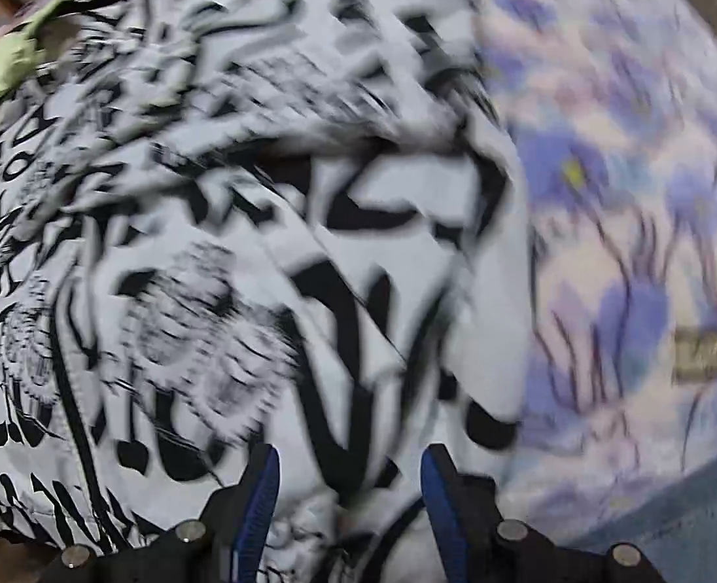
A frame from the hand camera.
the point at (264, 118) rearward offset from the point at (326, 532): 0.077 meters.
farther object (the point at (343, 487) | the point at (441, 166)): The point at (441, 166).
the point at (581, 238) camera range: 0.167 meters.
